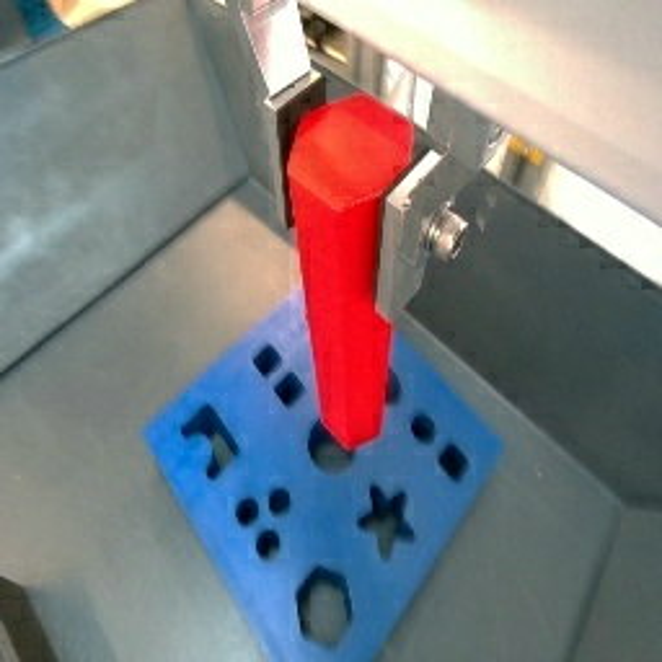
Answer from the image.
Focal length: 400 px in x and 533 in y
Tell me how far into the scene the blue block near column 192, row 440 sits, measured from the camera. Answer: 35.2 cm
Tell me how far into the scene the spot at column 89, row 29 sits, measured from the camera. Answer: 42.2 cm
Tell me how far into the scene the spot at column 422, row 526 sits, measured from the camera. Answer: 32.4 cm
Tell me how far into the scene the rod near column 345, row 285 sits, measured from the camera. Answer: 13.7 cm
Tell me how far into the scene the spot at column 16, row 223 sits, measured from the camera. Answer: 41.5 cm
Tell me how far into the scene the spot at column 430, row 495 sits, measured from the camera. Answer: 33.6 cm
